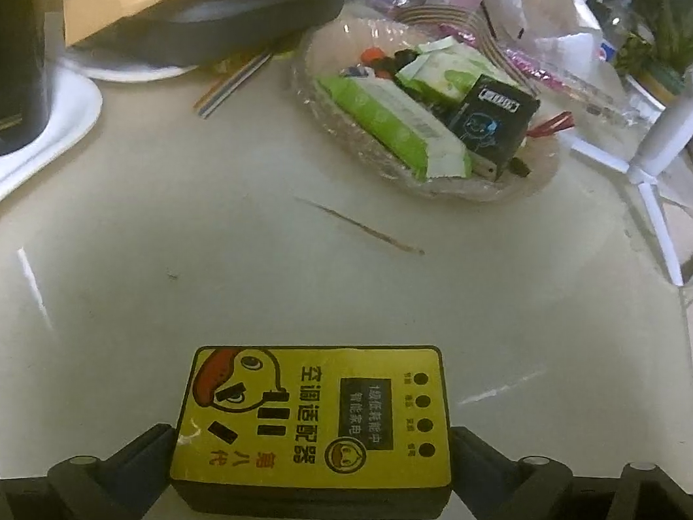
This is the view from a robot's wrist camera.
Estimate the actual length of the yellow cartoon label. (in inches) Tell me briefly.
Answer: Roughly 3.3 in at its longest.
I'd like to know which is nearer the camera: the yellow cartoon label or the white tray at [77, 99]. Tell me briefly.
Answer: The yellow cartoon label, it seems.
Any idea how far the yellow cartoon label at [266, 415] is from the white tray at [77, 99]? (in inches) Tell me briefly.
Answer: Just about 9.2 in.
